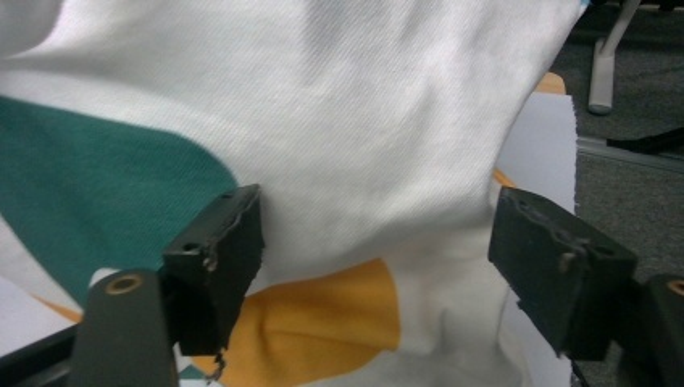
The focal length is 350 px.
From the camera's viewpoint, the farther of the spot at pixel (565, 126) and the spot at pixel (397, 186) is the spot at pixel (565, 126).
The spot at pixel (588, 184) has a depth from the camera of 104 cm.
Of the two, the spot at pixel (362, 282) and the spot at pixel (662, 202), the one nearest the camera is the spot at pixel (362, 282).
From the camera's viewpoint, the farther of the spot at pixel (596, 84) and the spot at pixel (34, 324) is the spot at pixel (596, 84).
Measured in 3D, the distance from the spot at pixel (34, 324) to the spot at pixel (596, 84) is 162 cm.
